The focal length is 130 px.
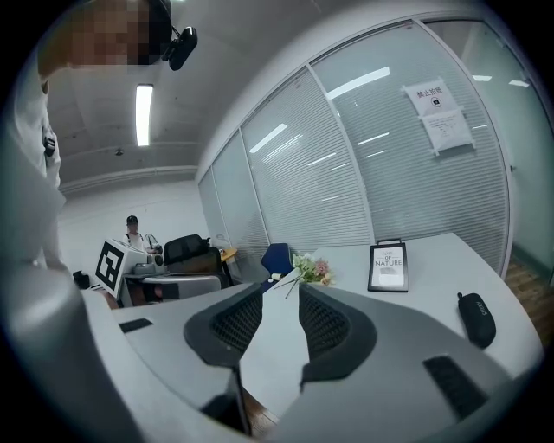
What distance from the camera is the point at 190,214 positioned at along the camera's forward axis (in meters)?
2.996

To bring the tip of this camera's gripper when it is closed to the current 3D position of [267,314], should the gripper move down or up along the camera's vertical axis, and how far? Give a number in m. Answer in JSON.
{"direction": "down", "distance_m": 0.329}

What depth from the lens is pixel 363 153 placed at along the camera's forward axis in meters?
0.750

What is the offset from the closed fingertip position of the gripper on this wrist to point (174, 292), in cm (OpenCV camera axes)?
(-11.8, 3.3, 1.2)

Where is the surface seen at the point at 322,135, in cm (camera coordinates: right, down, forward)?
(33.5, -67.1, 89.9)

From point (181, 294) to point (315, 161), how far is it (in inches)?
43.93

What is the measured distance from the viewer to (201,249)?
0.974m

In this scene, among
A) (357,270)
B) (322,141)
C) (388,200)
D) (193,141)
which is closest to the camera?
(357,270)

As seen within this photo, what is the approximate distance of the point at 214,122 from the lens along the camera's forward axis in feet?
6.387

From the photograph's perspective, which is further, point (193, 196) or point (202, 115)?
point (193, 196)

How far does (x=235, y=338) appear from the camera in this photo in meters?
0.069

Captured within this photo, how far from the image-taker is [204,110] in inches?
80.44

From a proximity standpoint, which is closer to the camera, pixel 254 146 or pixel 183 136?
pixel 254 146

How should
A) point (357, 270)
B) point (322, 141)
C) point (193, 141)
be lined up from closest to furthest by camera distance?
point (357, 270), point (322, 141), point (193, 141)

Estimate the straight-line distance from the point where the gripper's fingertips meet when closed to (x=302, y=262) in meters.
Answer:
0.645

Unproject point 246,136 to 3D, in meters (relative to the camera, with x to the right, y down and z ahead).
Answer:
(-0.433, -1.087, 1.490)

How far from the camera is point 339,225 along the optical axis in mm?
970

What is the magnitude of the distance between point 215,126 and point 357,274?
2.872 meters

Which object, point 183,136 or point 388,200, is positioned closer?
point 388,200

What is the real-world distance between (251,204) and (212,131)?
1.779 m

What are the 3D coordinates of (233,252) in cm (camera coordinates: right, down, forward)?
(-71.8, 48.9, 192.5)

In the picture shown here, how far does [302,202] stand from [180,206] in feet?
10.605

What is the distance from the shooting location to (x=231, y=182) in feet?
6.274

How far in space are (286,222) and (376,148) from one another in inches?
39.57

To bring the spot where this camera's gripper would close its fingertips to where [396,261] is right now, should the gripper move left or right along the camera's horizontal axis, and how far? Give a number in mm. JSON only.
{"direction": "right", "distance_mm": 467}

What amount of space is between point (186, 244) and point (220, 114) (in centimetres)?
219.8

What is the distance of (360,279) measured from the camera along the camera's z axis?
0.506m
